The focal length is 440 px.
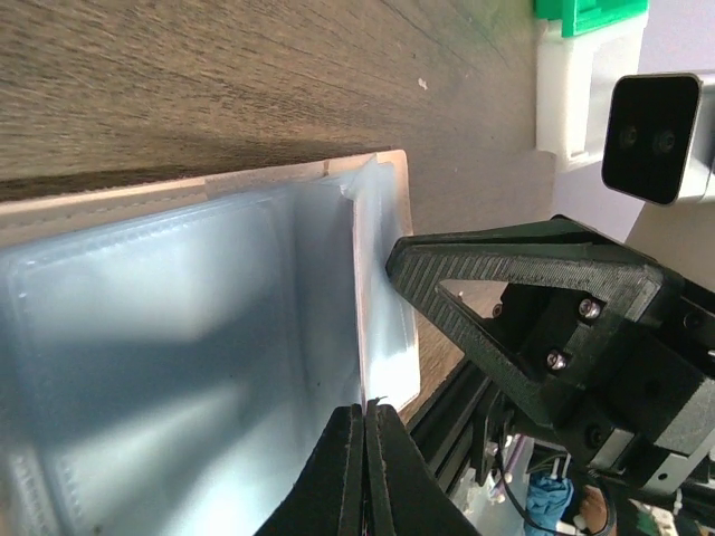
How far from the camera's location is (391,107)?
0.528 feet

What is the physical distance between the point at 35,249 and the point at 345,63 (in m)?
0.101

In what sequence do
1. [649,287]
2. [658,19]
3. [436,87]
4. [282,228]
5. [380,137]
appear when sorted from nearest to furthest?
[282,228] → [649,287] → [380,137] → [436,87] → [658,19]

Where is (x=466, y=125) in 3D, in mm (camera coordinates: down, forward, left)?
(-80, 240, -57)

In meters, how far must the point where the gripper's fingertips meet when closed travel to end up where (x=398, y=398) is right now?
0.080

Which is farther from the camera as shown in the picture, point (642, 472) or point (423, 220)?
point (423, 220)

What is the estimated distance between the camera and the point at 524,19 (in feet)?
1.078

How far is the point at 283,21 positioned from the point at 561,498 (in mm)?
830

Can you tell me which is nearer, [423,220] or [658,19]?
[423,220]

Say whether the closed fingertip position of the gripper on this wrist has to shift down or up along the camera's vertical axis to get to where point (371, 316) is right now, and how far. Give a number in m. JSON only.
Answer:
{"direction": "up", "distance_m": 0.020}

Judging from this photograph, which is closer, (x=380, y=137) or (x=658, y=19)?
(x=380, y=137)

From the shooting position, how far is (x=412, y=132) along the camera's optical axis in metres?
0.179

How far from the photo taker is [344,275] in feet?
0.399

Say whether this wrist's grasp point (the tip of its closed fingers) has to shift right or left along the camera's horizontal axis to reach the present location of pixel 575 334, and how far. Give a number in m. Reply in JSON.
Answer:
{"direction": "right", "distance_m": 0.069}

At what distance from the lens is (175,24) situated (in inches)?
3.22

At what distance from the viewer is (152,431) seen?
0.080 m

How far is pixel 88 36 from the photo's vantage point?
0.226 feet

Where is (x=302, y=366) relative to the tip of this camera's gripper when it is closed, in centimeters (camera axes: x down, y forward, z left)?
(-0.9, 2.4, 1.7)

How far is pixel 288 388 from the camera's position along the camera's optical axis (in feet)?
0.373

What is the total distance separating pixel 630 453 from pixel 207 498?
5.08 inches

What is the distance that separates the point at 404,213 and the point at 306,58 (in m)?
0.071

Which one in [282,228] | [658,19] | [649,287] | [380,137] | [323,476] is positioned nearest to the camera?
[323,476]

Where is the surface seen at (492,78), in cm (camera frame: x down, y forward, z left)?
(-12.1, 27.3, -8.2)

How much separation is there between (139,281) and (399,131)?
0.121m

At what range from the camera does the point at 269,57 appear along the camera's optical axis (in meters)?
0.104

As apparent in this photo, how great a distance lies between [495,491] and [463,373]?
183 mm

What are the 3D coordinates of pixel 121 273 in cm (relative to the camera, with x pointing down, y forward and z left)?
(0.0, 7.3, 4.0)
